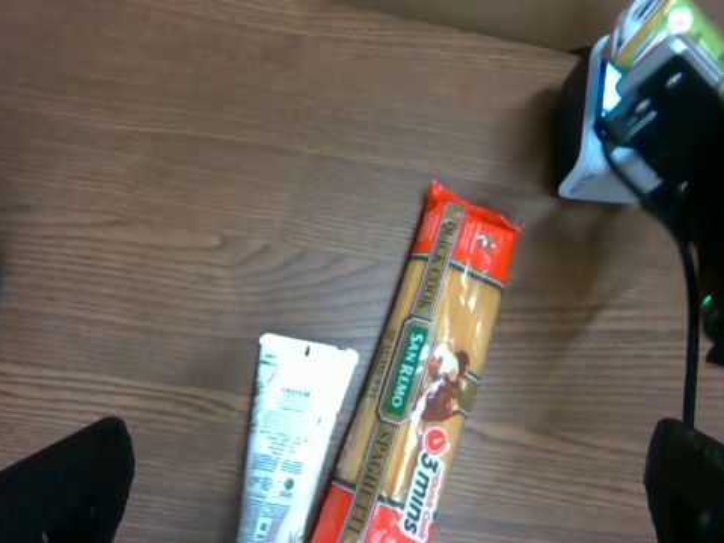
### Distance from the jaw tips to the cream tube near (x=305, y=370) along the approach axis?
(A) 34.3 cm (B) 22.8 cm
B

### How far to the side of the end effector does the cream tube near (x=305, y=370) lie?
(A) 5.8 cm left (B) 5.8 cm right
A

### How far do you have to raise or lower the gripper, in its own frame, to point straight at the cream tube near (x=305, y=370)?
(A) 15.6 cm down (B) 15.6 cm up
A

